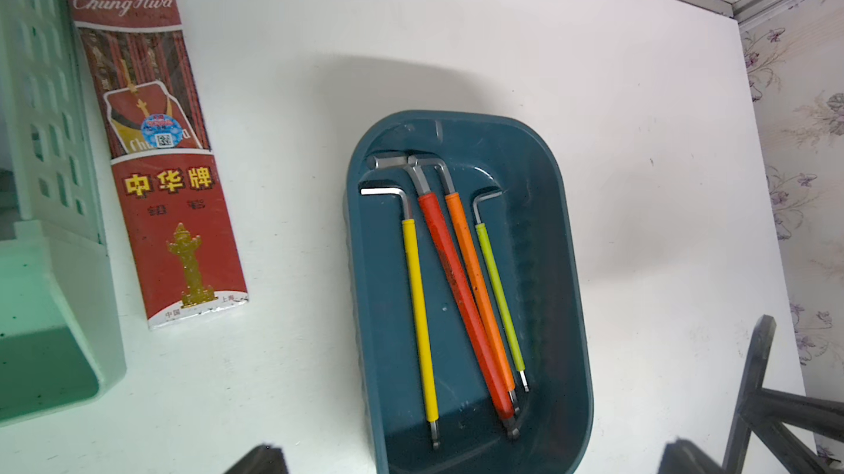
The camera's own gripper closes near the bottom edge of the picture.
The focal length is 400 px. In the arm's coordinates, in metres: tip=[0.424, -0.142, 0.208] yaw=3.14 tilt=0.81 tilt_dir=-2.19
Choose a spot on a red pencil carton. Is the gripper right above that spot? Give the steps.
Red pencil carton: at (163, 152)
Spot straight below the gripper: (319, 363)
Error right in the image ≈ -0.092 m
Error up in the image ≈ 0.115 m
Image right, in the arm's axes = (cos(yaw), sin(yaw)) = (cos(3.14), sin(3.14)) = (-1.000, 0.002)
Image up, in the arm's axes = (-sin(yaw), cos(yaw)) = (-0.002, -1.000)
Move = error right × image right + error up × image up = -0.092 × (-1.000, 0.002) + 0.115 × (-0.002, -1.000) = (0.092, -0.115) m
New position = tip + move = (0.424, -0.142) + (0.092, -0.115) = (0.516, -0.257) m
Distance to move = √(0.092² + (-0.115)²) = 0.147 m
Lined up (within 0.02 m)? 0.147 ≥ 0.02, so no
